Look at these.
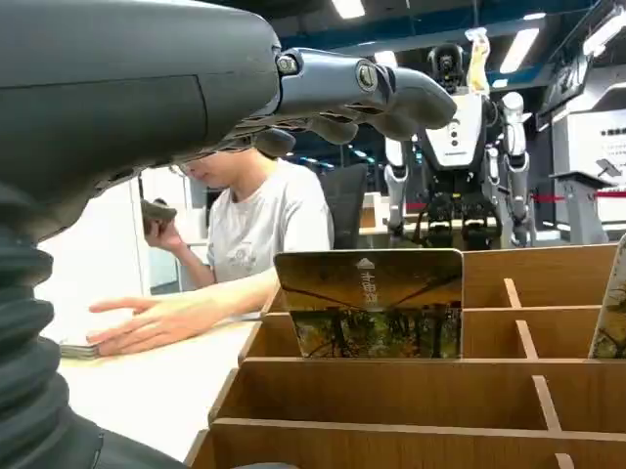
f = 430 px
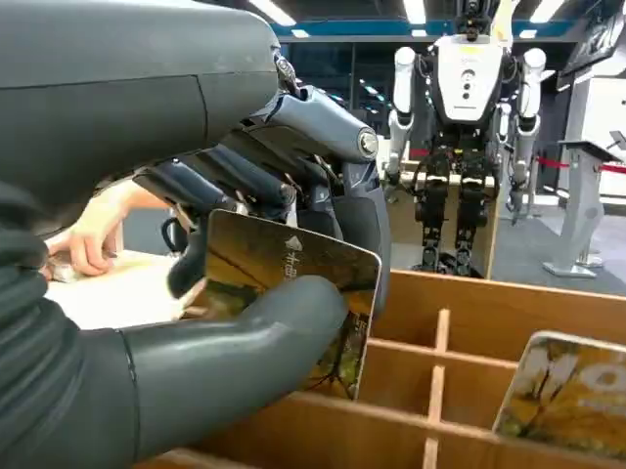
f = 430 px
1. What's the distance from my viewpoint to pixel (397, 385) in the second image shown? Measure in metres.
0.128
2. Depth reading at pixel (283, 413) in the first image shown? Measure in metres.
0.137
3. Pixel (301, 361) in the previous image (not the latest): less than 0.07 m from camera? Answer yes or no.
No.
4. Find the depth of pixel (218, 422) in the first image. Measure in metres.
0.118
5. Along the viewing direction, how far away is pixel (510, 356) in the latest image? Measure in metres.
0.139
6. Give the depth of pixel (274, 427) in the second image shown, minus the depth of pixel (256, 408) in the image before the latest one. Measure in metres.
-0.022
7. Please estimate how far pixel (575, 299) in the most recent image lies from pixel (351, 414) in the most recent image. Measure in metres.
0.080
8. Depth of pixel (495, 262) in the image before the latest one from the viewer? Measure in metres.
0.156
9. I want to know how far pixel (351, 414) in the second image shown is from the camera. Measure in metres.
0.109
